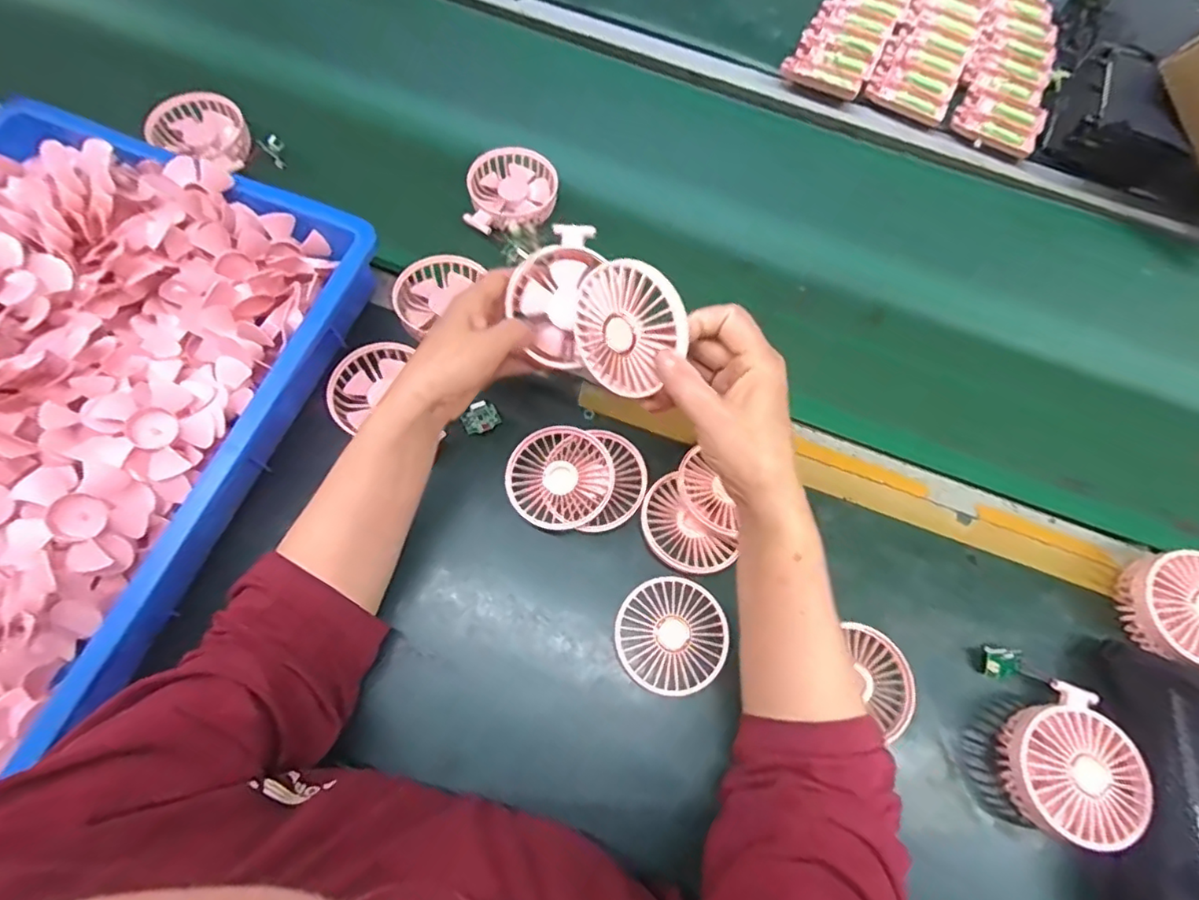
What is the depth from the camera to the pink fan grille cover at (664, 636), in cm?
46.9
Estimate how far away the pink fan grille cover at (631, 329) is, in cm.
38.8
